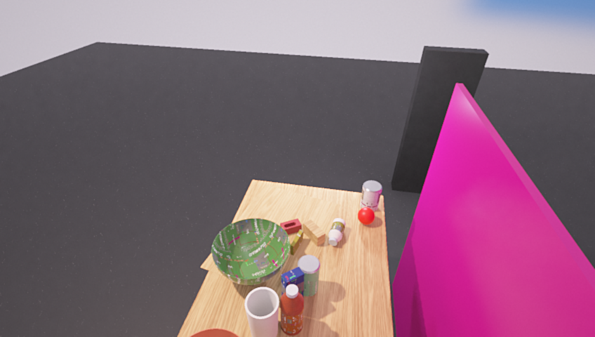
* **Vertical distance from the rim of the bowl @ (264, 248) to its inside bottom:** 11.5 centimetres
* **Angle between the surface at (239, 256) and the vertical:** 48 deg
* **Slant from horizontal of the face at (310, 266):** 0 deg
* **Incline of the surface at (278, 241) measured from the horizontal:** 60 deg
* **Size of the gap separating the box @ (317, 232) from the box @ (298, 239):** 2.2 centimetres
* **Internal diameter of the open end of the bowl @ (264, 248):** 23.9 centimetres
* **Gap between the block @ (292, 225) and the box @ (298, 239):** 3.2 centimetres
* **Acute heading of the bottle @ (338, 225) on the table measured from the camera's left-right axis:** 70 deg
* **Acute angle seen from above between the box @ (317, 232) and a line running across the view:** 55 deg
